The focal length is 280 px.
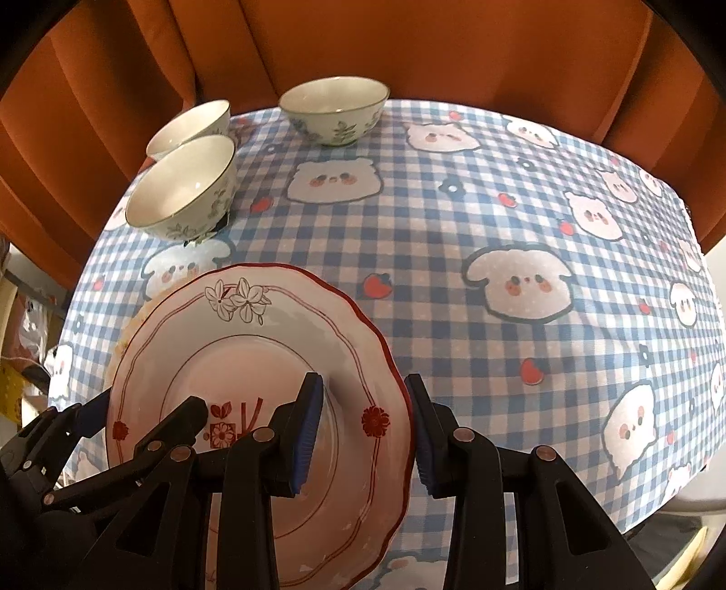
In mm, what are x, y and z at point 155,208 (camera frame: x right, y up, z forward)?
(-217, 109, 222)

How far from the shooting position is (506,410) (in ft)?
0.582

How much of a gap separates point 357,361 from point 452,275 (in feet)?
0.474

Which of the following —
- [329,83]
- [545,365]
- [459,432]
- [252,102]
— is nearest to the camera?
[459,432]

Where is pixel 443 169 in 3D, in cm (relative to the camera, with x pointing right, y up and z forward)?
(9.4, 16.0, 27.7)

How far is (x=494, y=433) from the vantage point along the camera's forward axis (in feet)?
0.563

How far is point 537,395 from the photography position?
0.589 ft

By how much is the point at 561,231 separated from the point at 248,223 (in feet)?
1.103

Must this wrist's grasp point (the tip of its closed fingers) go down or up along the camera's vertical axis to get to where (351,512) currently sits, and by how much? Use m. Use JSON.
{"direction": "down", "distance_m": 0.044}

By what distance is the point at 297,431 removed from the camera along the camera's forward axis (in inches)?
3.10

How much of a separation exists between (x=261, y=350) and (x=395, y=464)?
9.1 centimetres

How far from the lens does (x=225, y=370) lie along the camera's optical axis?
14.1 cm

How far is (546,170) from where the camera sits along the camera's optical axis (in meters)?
0.286

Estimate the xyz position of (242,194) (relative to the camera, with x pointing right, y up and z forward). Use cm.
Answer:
(-13.3, 13.2, 27.5)

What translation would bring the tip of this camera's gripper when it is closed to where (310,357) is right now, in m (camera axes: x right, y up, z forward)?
(-0.026, 0.014, 0.003)

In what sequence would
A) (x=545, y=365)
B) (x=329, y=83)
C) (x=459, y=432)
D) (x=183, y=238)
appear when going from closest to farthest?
(x=459, y=432) → (x=545, y=365) → (x=183, y=238) → (x=329, y=83)

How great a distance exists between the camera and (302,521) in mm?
101

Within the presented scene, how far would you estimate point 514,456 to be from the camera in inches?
2.68

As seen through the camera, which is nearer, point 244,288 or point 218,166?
point 244,288

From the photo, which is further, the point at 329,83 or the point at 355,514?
the point at 329,83

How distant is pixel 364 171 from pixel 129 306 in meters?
0.298

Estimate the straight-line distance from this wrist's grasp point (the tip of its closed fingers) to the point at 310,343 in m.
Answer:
0.033

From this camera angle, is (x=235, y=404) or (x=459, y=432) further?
(x=235, y=404)

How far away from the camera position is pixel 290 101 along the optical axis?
25.6cm

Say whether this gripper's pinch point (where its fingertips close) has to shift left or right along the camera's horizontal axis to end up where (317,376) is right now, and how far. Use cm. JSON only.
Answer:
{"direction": "left", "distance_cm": 1.9}

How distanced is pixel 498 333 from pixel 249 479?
0.200 m

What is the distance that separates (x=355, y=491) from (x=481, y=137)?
1.376 feet
